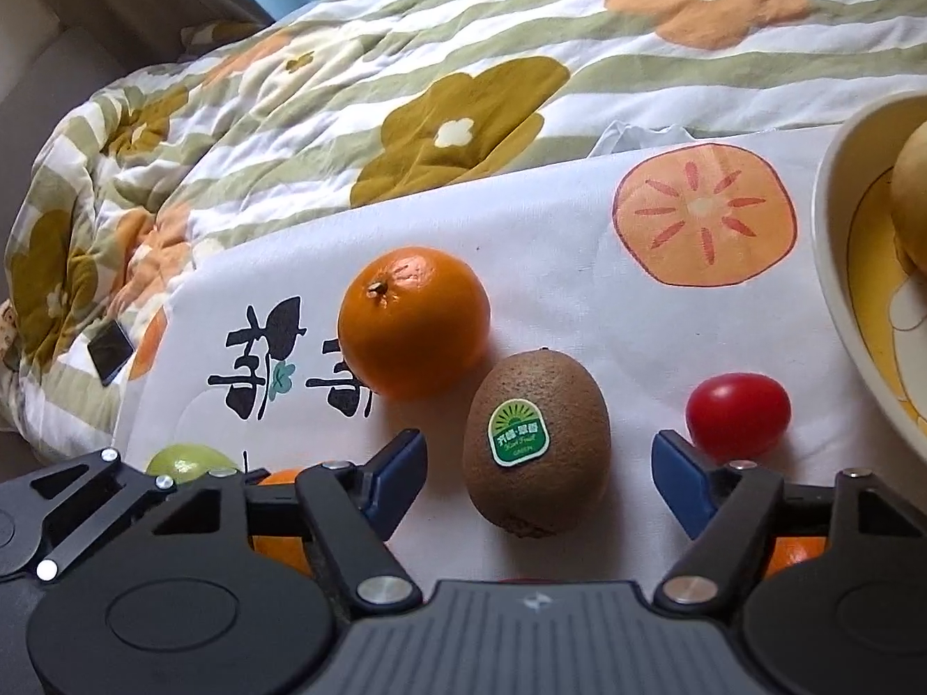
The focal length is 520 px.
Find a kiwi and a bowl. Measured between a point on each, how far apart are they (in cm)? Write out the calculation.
Kiwi: at (537, 443), depth ≈ 15.3 cm
Bowl: at (835, 279), depth ≈ 15.1 cm
Gap across the image ≈ 11.1 cm
Depth gap = 15.3 - 15.1 = 0.2 cm
Straight-line distance = √(gap across the image² + depth gap²) = √(11.1² + 0.2²) = 11.1 cm
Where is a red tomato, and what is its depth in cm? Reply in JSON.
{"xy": [737, 416], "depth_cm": 15.4}
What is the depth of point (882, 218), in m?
0.185
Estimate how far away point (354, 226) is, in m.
0.282
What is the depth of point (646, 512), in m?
0.167
